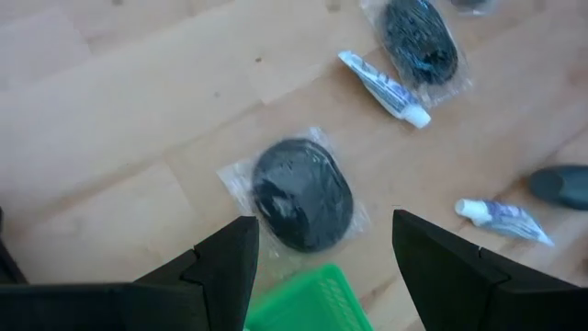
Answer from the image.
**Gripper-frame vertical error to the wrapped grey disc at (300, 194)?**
0.049 m down

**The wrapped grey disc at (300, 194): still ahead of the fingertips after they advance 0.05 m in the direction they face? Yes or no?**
yes

